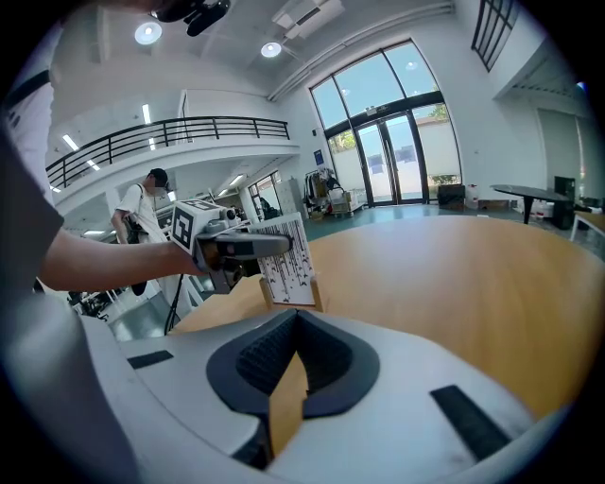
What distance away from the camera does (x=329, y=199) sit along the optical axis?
12.355ft

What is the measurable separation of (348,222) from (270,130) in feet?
10.993

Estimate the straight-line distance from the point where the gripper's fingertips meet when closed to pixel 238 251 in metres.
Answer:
0.116

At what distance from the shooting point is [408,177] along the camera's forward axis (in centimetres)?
263.5

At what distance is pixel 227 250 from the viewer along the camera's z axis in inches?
7.37

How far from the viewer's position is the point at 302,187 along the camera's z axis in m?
4.489

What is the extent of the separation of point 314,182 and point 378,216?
195.0 centimetres

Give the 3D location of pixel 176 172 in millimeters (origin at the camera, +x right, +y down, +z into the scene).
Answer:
(-2498, -1403, 2196)

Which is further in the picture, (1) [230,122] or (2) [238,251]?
(1) [230,122]

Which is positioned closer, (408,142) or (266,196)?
(408,142)

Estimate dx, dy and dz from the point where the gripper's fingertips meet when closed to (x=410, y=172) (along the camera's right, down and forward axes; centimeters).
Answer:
(249.3, -160.8, 245.3)

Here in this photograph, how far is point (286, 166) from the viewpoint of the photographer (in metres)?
4.493

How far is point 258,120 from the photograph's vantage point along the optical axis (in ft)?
10.229

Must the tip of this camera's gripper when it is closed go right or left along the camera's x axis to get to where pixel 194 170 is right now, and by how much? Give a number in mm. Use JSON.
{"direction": "left", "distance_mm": 2410}

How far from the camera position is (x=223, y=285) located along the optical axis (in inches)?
8.38

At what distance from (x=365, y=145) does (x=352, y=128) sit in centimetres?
54.5

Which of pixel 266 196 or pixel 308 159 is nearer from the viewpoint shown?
pixel 308 159

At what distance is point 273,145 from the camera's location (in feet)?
10.972

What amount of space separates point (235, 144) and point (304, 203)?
8.185 ft

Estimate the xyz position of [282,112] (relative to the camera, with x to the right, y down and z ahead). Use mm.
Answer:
(-563, -4107, 3642)

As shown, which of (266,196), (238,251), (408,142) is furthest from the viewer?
(266,196)

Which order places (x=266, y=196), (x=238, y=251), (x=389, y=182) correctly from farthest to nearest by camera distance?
(x=266, y=196), (x=389, y=182), (x=238, y=251)

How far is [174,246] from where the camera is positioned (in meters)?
0.192

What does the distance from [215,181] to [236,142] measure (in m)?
2.085

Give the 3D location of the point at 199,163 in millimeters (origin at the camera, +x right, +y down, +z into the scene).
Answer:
(-1944, -1534, 2252)

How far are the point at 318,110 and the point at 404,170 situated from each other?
2797 millimetres
